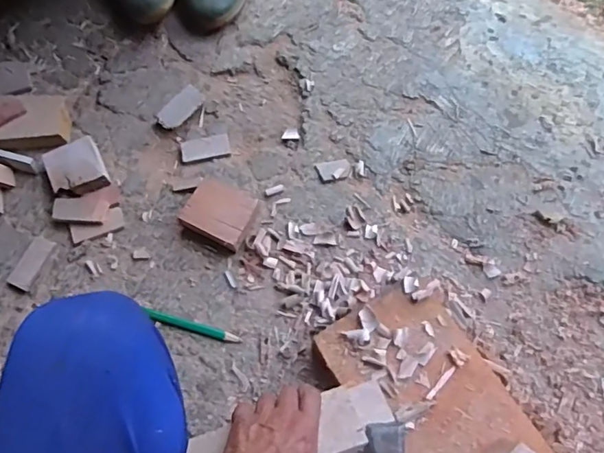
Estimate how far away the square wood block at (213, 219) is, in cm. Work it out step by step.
Endpoints: (189, 197), (251, 229)
True size: about 9.5 cm
Size in the image = sqrt((251 - 189)^2 + (229 - 197)^2) = 70 px
Focal length: about 520 px
Distance = focal length * true size / size in the image = 520 * 9.5 / 70 = 70.6 cm
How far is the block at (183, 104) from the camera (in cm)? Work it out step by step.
Endpoints: (161, 126), (199, 91)
True size: about 7.8 cm
Size in the image = sqrt((199 - 161)^2 + (126 - 91)^2) = 52 px
Distance = focal length * true size / size in the image = 520 * 7.8 / 52 = 78.0 cm
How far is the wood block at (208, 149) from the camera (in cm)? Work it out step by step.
Endpoints: (181, 153), (229, 143)
True size: about 7.5 cm
Size in the image = sqrt((229 - 181)^2 + (153 - 143)^2) = 49 px
Distance = focal length * true size / size in the image = 520 * 7.5 / 49 = 79.6 cm
